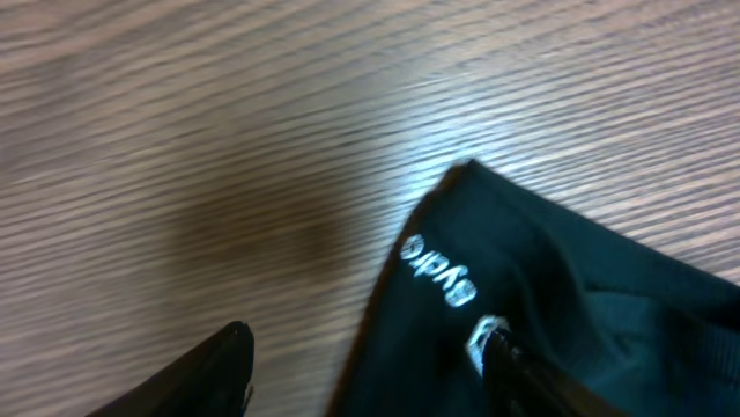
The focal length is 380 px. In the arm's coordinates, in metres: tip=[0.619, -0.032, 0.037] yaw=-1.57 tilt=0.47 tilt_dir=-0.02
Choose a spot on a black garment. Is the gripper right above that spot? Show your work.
Black garment: pixel (622, 314)
Where the gripper would land: (367, 305)
Gap right in the image ≈ 0.089 m
Gap up in the image ≈ -0.001 m
Image right, in the arm's axes = (cos(yaw), sin(yaw)) = (cos(-1.57), sin(-1.57)) = (0.001, -1.000)
Image up, in the arm's axes = (-sin(yaw), cos(yaw)) = (1.000, 0.001)
Move = gap right * image right + gap up * image up = 0.089 * (0.001, -1.000) + (-0.001) * (1.000, 0.001) = (-0.001, -0.089) m
Target = tip + move = (0.619, -0.032) + (-0.001, -0.089) = (0.618, -0.121) m
Distance to move = sqrt((-0.001)^2 + (-0.089)^2) = 0.089 m
Lined up (within 0.02 m)? 0.089 >= 0.02, so no
